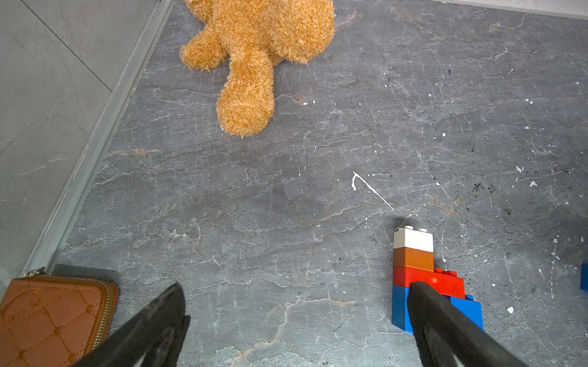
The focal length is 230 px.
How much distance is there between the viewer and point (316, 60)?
1.228 ft

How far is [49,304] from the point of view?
235 millimetres

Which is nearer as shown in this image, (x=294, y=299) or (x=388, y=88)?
(x=294, y=299)

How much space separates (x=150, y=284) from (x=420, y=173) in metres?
0.366

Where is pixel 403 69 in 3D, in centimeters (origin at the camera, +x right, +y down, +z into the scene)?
(18.4, -18.0, 37.0)

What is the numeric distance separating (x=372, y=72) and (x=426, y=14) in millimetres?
183

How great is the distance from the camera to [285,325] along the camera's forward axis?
258mm

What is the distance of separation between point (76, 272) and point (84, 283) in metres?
0.045

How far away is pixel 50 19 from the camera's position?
296 millimetres

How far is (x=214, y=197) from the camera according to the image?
300 mm

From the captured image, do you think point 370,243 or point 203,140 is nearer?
point 370,243

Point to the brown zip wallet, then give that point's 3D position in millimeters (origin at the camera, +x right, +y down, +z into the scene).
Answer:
[42,325], at (-240, 127, 229)

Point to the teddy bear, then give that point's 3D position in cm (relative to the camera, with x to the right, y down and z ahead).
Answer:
(255, 31), at (-5.2, -19.3, 29.9)

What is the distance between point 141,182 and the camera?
0.306 m

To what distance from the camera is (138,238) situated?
28.4 centimetres

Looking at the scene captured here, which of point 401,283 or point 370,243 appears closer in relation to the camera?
point 401,283

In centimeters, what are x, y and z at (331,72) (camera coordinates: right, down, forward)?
(6.3, -17.3, 36.7)

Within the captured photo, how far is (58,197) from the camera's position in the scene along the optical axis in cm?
34.5

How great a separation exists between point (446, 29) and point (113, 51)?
60.1cm
